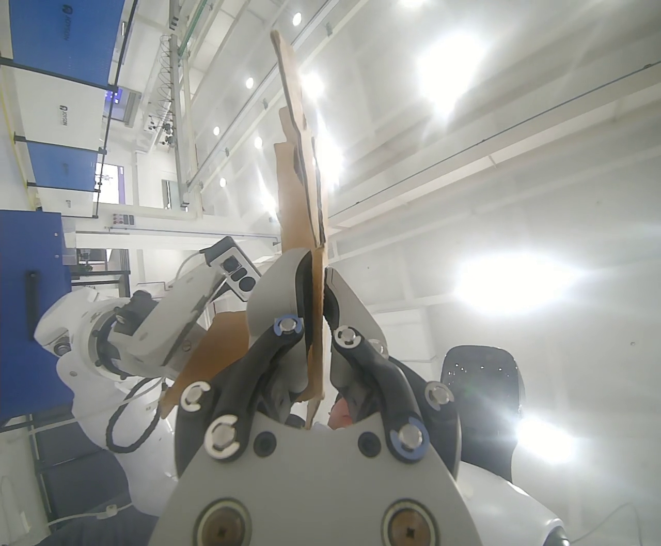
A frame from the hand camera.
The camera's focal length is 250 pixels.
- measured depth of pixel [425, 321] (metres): 4.60
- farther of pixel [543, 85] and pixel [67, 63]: pixel [543, 85]
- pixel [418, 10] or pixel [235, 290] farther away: pixel [418, 10]
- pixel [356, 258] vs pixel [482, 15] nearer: pixel [482, 15]
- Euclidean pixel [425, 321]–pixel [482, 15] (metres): 4.45
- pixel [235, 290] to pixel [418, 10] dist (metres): 4.56
